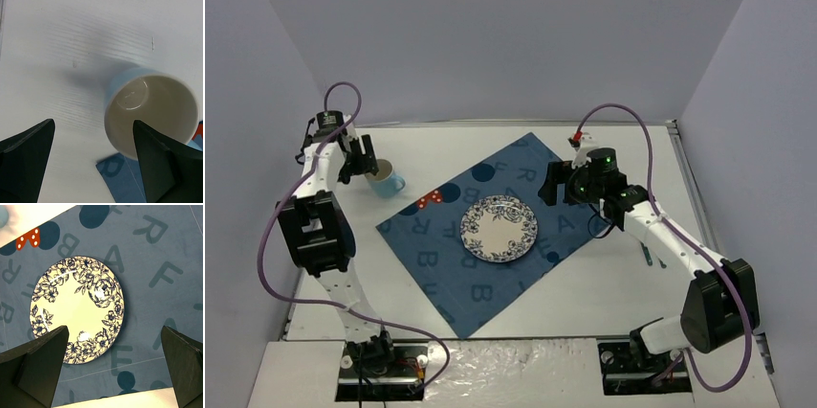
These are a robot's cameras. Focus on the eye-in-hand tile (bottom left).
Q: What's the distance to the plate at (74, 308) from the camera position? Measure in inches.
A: 13.8
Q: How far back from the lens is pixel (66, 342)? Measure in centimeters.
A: 15.0
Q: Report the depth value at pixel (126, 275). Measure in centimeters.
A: 31.9
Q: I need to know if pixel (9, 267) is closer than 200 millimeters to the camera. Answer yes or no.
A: No.
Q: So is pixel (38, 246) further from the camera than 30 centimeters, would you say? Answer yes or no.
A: Yes.
